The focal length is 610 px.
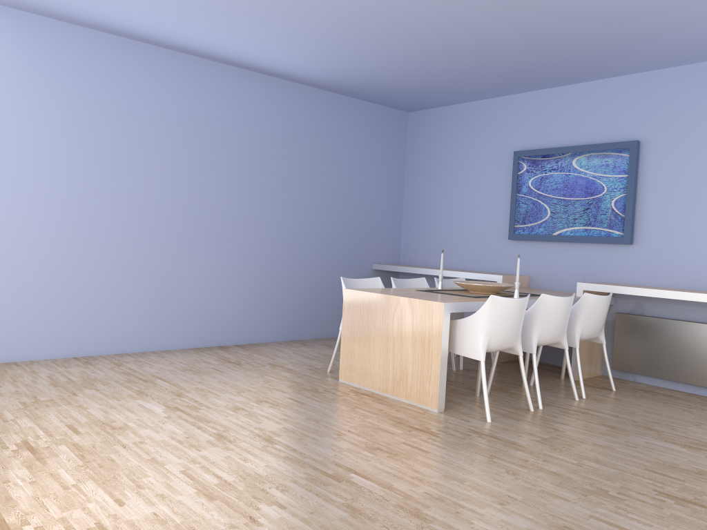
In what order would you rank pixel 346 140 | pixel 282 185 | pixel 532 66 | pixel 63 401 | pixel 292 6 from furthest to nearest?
pixel 346 140
pixel 282 185
pixel 532 66
pixel 292 6
pixel 63 401

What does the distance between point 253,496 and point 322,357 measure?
315 centimetres

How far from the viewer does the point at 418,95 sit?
6595mm

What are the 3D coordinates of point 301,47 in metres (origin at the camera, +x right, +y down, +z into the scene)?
(-0.44, -1.84, 5.19)

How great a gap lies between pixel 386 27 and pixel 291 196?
7.49ft

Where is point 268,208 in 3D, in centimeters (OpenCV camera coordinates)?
(-87, -57, 622)

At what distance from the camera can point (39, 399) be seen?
3767 mm

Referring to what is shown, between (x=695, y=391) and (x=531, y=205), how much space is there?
2.20 meters

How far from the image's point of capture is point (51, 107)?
190 inches

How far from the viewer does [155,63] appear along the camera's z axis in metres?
5.36

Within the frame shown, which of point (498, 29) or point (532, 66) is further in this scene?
point (532, 66)

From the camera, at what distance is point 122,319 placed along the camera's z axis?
5.31m

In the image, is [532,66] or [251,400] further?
[532,66]

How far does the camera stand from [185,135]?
18.3 feet

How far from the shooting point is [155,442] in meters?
3.12

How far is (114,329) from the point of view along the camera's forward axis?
5.27m

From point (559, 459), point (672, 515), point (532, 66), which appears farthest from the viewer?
point (532, 66)

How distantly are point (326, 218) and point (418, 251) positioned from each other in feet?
4.13

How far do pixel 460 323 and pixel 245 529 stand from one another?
7.19 feet

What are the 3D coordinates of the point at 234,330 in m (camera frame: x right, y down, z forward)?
(-1.18, 0.64, 6.05)

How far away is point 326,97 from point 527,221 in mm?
2508

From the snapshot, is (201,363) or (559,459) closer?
(559,459)

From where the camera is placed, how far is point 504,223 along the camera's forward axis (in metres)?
6.39
